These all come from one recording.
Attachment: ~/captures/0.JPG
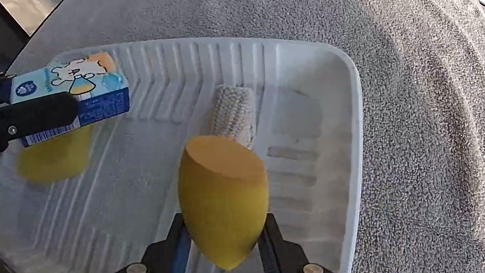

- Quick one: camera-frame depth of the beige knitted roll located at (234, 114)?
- Roughly 16.1 centimetres from the viewpoint.
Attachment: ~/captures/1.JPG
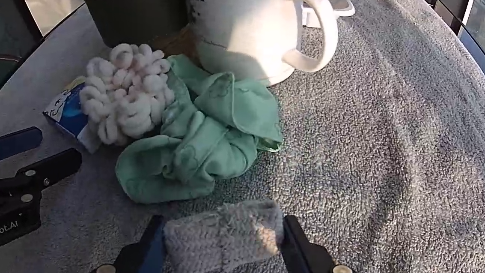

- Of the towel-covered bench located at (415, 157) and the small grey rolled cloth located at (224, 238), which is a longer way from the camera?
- The towel-covered bench is farther.
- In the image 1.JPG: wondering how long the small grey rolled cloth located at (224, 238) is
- My estimate is 5.0 centimetres.
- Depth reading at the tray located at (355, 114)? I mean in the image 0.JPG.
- 12.4 centimetres from the camera.
